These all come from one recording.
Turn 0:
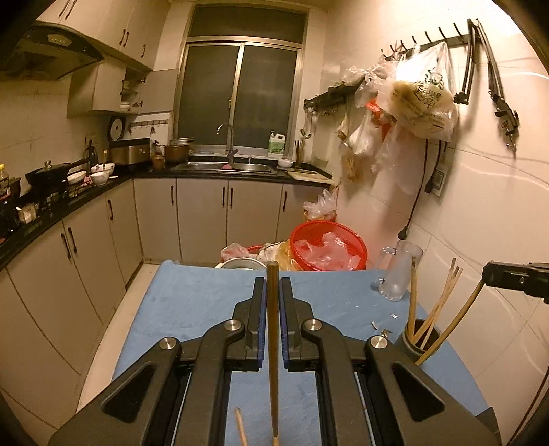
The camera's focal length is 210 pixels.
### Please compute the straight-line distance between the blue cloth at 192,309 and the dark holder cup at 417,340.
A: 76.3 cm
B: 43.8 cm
B

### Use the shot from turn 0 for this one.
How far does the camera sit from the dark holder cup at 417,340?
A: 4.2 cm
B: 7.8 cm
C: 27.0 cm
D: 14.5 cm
C

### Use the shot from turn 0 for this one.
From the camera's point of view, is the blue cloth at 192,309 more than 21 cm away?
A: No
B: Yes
B

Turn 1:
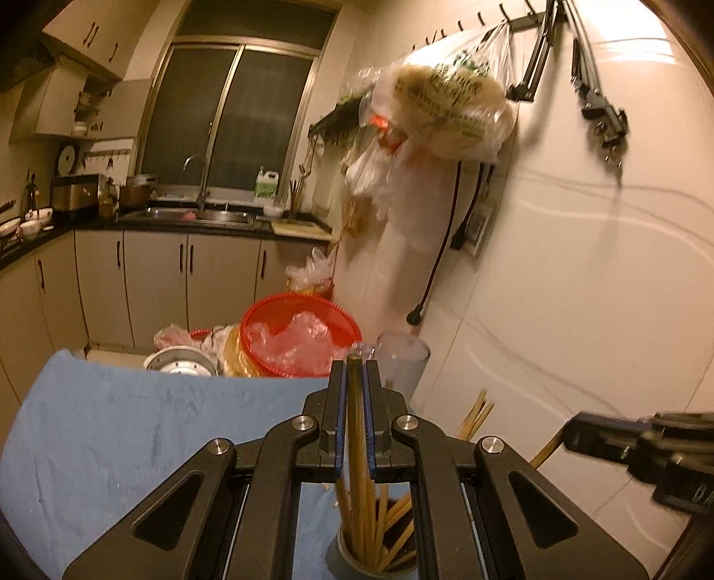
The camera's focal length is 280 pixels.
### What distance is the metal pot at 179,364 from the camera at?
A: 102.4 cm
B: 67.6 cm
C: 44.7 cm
B

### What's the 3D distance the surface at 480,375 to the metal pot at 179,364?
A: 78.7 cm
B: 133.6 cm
A

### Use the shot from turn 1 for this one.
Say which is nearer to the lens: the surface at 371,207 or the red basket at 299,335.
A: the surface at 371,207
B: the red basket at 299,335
B

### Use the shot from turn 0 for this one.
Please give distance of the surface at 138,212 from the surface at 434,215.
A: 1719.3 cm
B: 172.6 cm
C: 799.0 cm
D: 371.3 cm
B

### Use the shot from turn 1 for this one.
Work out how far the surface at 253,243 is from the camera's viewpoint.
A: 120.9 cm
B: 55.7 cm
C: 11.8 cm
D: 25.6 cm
A

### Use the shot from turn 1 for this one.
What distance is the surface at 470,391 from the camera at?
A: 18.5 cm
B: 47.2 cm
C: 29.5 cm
B

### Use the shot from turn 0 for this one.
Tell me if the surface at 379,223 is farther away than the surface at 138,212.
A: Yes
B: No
B

